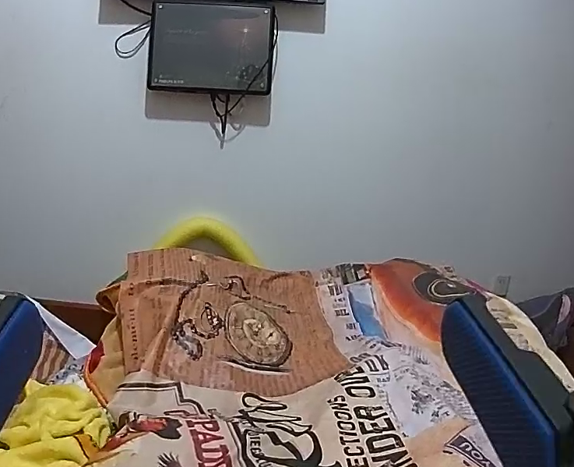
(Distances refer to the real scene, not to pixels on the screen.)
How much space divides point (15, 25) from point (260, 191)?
1048mm

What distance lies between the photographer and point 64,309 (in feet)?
3.366

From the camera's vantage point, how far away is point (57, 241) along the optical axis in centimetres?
157.8

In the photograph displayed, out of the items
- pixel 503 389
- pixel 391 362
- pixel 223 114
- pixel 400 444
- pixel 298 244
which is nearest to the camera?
pixel 503 389

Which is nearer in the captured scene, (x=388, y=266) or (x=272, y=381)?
(x=272, y=381)

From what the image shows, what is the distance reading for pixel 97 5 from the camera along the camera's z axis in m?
1.376

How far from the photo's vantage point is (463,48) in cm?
158.6

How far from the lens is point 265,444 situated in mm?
506

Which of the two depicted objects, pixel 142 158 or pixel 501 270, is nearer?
pixel 142 158

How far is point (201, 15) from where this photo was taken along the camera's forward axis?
4.488 feet

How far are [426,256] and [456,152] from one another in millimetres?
406

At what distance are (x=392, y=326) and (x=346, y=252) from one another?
82.4 cm

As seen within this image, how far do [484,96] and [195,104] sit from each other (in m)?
1.062

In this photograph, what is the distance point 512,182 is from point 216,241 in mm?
1171

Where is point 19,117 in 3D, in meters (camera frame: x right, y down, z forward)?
(-0.926, -0.381, 1.436)

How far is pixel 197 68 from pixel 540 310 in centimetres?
153.9

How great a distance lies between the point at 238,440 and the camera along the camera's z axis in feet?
1.638

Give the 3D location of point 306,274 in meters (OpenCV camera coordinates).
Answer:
(0.046, 0.095, 1.119)

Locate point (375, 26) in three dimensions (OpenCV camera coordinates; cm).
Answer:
(31.6, -69.9, 152.3)

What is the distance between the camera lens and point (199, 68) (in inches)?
55.68

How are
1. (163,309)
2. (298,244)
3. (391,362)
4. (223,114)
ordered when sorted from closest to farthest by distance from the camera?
(391,362) → (163,309) → (223,114) → (298,244)

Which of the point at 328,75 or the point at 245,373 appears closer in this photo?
the point at 245,373

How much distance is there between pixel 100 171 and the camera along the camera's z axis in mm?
1534
